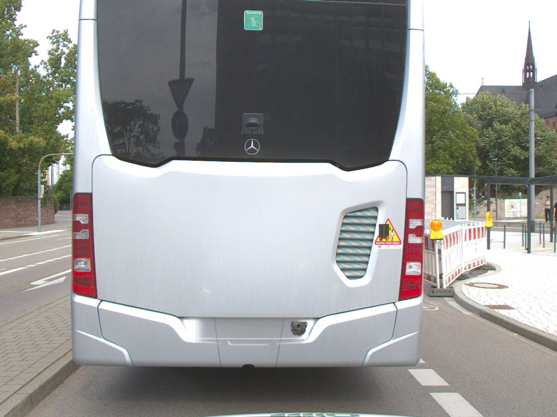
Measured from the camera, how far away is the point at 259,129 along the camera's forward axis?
12.4ft

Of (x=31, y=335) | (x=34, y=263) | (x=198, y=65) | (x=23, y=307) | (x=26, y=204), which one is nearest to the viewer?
(x=198, y=65)

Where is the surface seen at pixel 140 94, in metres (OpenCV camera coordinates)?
(-0.93, -0.73, 3.77)

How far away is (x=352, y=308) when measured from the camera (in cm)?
382

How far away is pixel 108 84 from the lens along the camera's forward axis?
387 centimetres

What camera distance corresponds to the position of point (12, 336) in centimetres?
611

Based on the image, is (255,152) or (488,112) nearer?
(255,152)

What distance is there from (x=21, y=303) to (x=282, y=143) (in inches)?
280

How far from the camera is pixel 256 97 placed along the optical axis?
3.80 metres

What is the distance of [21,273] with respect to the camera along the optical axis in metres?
14.1

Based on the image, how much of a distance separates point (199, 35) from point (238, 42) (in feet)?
1.11

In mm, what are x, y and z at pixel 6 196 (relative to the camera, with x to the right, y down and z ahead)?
(-23625, -1015, 49014)

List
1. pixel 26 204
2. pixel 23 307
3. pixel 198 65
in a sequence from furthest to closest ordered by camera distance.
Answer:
pixel 26 204 → pixel 23 307 → pixel 198 65

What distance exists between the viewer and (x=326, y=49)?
3888 mm

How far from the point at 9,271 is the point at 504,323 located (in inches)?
480

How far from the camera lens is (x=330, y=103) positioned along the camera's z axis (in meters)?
3.84

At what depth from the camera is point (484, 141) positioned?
247 feet

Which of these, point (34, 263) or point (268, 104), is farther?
point (34, 263)

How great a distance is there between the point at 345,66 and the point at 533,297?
6.78 meters

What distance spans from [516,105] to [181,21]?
8215 centimetres

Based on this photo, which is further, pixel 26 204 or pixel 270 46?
pixel 26 204

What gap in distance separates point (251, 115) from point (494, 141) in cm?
7857

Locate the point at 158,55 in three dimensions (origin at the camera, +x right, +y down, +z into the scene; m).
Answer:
(-0.81, -1.00, 3.83)
